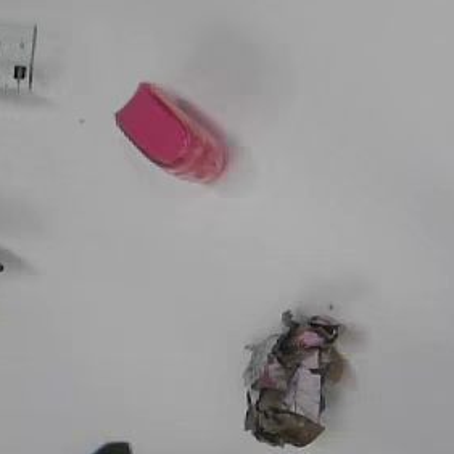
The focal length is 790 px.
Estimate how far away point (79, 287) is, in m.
0.322
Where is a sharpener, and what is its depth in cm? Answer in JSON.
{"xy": [173, 132], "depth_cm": 27.6}
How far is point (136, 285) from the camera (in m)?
0.318
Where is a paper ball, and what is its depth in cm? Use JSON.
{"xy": [290, 380], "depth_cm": 28.7}
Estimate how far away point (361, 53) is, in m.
0.300
